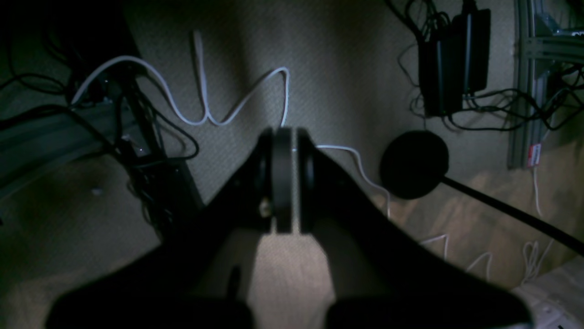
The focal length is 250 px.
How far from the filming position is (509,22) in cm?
68.5

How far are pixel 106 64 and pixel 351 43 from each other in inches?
21.02

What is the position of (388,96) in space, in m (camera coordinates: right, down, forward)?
(0.262, -0.189, 0.686)

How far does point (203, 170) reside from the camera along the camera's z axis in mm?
651

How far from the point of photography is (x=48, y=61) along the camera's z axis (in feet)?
1.68

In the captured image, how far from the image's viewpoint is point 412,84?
0.69m

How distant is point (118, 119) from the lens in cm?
45.9

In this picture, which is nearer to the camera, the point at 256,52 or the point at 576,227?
the point at 256,52

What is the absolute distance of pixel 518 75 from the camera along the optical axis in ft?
2.42

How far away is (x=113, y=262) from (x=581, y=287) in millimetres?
1719

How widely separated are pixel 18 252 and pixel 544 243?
179.9cm

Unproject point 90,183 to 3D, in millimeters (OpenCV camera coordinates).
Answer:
(-493, 45, 605)

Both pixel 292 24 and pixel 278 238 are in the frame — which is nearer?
pixel 292 24

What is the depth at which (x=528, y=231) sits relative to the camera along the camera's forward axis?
98.4cm

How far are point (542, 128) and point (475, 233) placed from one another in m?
0.41

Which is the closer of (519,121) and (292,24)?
(292,24)

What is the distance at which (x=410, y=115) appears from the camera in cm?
71.9
